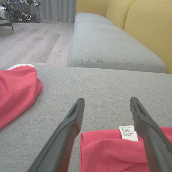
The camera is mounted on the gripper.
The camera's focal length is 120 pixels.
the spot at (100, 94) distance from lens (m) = 0.28
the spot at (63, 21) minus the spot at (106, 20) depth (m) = 1.57
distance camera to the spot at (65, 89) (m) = 0.30
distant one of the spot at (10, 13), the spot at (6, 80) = spot at (10, 13)
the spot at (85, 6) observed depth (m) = 2.51
